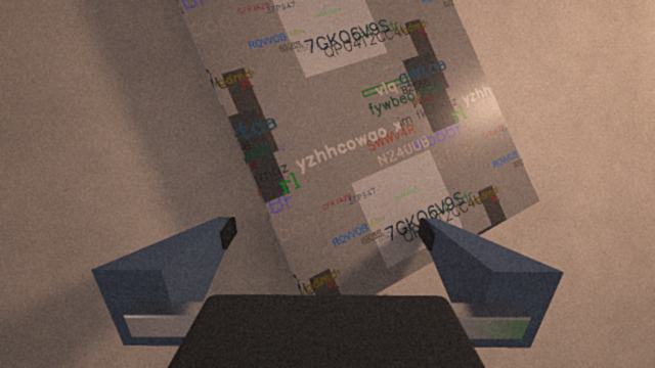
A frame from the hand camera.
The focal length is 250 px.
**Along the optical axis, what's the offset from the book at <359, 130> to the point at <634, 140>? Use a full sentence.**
Along the optical axis, the point at <634, 140> lies beyond the book at <359, 130> by 8.8 centimetres.

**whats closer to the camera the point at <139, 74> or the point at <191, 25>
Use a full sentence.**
Comparing the point at <139, 74> with the point at <191, 25>, the nearer to the camera is the point at <191, 25>.

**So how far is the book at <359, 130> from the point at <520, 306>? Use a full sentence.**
Going straight from the book at <359, 130> to the point at <520, 306> covers 9.5 centimetres.

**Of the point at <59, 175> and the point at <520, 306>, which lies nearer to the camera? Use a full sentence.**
In the comparison between the point at <59, 175> and the point at <520, 306>, the closer to the camera is the point at <520, 306>.

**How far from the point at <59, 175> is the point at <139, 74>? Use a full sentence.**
From the point at <139, 74> to the point at <59, 175> it is 6.6 centimetres.

